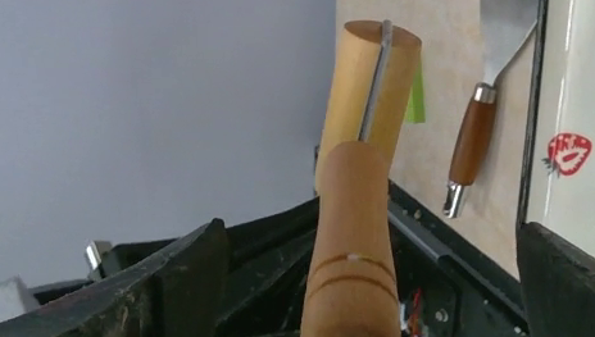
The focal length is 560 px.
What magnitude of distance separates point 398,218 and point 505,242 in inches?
7.33

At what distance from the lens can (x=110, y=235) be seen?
2.699 feet

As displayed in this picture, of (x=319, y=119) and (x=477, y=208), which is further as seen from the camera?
(x=319, y=119)

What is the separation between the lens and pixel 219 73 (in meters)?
0.79

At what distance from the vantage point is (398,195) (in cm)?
64.1

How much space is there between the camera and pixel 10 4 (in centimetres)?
68.8

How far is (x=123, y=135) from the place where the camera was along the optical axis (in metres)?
0.78

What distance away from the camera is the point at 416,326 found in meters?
0.62

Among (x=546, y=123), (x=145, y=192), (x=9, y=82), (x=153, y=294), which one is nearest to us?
(x=153, y=294)

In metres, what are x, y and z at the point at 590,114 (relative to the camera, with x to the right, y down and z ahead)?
(0.197, -0.036, 0.346)

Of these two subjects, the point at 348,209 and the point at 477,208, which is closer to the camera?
the point at 348,209

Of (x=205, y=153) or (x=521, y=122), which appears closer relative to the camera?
(x=521, y=122)

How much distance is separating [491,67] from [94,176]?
55.7 cm

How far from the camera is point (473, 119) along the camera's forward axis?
44.6 cm

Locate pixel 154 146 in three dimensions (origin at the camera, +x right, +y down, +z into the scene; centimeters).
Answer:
(-19.0, -3.0, 79.6)

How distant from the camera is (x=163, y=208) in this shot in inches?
32.80

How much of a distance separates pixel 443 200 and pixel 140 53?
0.44m

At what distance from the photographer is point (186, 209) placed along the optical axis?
0.84 meters

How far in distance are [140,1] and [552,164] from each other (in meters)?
0.55

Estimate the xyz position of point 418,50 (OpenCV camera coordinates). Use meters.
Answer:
(0.059, -0.057, 0.263)

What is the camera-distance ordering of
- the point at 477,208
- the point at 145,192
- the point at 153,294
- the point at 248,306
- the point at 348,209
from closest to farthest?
the point at 153,294 → the point at 348,209 → the point at 248,306 → the point at 477,208 → the point at 145,192

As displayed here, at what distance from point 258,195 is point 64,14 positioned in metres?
0.35

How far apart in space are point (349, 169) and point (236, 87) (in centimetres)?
59.7
